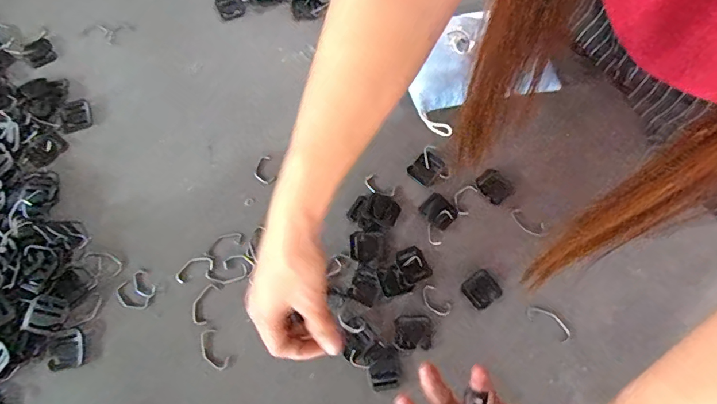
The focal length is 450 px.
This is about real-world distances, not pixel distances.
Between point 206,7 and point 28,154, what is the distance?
256 mm

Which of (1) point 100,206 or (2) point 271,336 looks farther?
(1) point 100,206

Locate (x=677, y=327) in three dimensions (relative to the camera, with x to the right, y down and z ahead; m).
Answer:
(0.292, 0.115, 0.416)

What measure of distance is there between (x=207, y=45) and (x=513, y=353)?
46.8cm

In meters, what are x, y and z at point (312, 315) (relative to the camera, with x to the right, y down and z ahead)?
(-0.034, 0.086, 0.343)

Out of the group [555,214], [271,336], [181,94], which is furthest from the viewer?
[181,94]

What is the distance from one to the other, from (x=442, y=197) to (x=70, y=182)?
377 mm

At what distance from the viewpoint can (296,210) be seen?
0.32 metres

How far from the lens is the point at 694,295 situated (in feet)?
1.40

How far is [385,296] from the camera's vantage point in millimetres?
426

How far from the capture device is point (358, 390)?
400mm

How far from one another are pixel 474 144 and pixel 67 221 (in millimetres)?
417

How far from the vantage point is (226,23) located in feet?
1.78

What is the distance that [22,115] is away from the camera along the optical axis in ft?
1.58

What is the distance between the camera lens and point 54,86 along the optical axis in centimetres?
50.4

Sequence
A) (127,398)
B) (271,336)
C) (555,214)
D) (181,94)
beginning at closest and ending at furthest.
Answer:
1. (271,336)
2. (127,398)
3. (555,214)
4. (181,94)

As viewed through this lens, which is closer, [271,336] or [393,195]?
[271,336]

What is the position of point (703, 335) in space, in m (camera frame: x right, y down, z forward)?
(0.208, 0.080, 0.273)

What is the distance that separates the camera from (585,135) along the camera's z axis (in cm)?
47.0

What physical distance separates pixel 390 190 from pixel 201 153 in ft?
0.67

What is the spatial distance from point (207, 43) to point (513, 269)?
0.42 meters

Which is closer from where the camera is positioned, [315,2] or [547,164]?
[547,164]

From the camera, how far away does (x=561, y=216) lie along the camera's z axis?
45.1 centimetres
